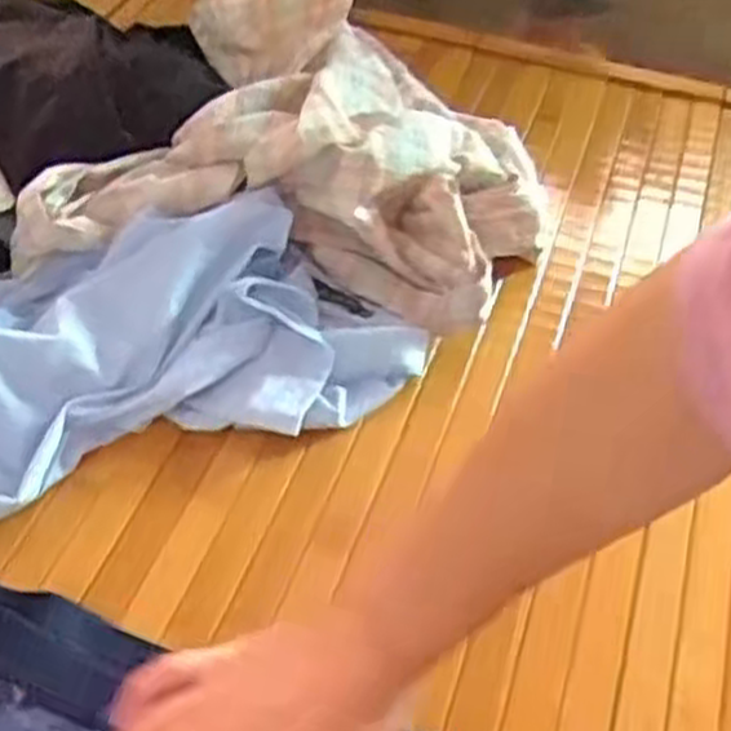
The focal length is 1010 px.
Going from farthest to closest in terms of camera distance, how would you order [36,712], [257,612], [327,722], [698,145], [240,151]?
[698,145], [240,151], [257,612], [36,712], [327,722]

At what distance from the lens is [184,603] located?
0.594 meters

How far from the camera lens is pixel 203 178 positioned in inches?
26.81

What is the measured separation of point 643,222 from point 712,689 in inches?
24.38

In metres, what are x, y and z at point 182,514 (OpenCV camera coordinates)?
(-0.112, 0.091, 0.616)

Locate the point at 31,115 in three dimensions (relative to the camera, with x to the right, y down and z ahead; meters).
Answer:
(-0.276, -0.206, 0.800)

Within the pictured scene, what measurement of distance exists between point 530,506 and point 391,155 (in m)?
0.330

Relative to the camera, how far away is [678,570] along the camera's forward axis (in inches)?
21.32

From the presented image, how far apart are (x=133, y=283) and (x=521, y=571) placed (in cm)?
33.4

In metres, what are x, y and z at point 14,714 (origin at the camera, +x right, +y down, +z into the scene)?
(-0.178, 0.177, 0.511)

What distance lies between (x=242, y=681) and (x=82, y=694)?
0.412 ft

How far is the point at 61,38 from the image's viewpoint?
74.7 cm

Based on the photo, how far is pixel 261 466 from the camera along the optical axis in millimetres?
639

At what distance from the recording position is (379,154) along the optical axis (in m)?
0.676

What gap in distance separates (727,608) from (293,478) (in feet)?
0.840

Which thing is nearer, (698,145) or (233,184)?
(233,184)

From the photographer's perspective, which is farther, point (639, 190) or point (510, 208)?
point (639, 190)

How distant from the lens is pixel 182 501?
0.619 m

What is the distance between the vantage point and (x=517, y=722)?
1.749ft

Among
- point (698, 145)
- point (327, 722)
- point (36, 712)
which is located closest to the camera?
point (327, 722)

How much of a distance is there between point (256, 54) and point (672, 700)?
54.2cm

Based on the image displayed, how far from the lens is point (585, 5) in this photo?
167.1 cm

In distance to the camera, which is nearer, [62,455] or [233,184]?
[62,455]
